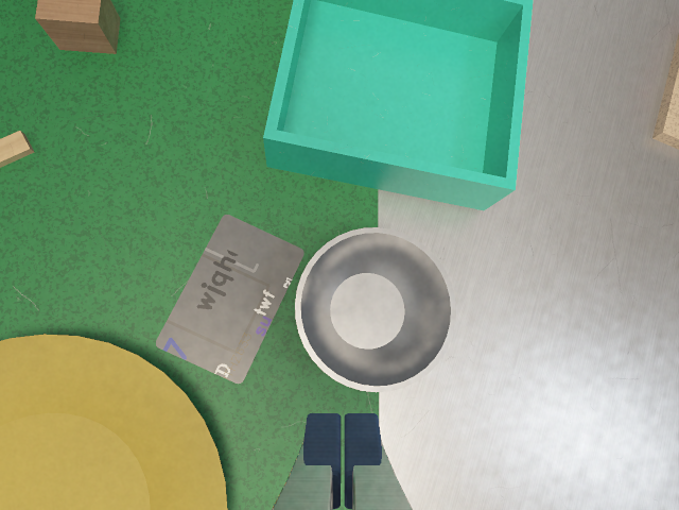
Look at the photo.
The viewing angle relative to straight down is 12 degrees.
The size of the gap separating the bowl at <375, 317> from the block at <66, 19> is 181 mm.
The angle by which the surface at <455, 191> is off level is 90 degrees.
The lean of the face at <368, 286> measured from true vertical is 90 degrees.
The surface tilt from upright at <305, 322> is 21 degrees.
